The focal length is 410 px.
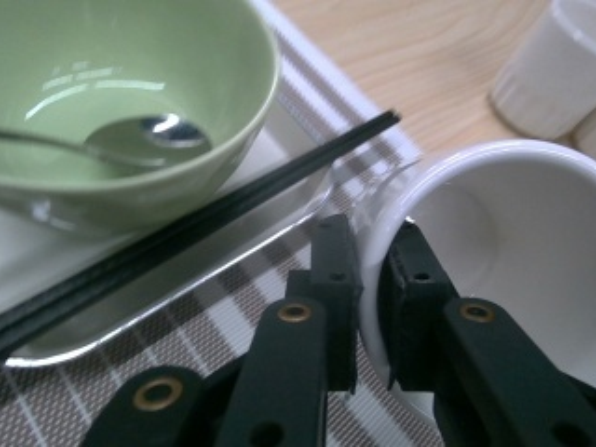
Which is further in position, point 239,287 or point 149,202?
point 239,287

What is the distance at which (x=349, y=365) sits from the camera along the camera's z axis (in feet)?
0.260

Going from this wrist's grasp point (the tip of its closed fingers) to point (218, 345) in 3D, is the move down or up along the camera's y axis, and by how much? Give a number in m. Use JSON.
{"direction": "down", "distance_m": 0.040}

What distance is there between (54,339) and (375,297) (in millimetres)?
121

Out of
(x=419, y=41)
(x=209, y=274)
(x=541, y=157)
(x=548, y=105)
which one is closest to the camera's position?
(x=541, y=157)

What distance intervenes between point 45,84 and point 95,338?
0.108 metres

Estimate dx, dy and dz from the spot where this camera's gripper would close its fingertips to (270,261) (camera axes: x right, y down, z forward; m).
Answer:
(-0.029, 0.009, 0.067)

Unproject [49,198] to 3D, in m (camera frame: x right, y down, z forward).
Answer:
(-0.063, -0.006, 0.107)

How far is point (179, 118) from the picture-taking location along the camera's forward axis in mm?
186

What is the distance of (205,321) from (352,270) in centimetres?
9.6

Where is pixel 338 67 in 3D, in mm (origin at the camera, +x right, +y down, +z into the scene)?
(26, -100, 258)

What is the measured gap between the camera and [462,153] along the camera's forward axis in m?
0.089

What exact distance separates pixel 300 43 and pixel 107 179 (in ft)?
0.498

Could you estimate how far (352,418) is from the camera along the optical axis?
154mm

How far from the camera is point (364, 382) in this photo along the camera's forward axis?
0.161 m

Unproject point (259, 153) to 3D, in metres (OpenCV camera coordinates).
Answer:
(-0.019, -0.035, 0.205)

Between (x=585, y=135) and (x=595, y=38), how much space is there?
61mm

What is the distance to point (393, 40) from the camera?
0.943 ft

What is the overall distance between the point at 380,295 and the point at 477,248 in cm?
8.9

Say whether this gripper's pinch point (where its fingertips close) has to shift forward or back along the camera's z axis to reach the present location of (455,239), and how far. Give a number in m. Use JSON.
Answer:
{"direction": "forward", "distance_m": 0.047}

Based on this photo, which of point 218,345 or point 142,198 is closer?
point 142,198

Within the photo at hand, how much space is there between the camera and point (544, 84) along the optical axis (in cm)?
23.2

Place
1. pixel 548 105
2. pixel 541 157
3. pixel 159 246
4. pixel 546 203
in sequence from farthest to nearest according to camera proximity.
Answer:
pixel 548 105 → pixel 159 246 → pixel 546 203 → pixel 541 157

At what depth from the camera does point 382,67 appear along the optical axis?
26.8cm

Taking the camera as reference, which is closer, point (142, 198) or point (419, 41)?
point (142, 198)

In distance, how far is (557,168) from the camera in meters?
0.091

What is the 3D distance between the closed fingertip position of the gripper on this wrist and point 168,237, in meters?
0.073
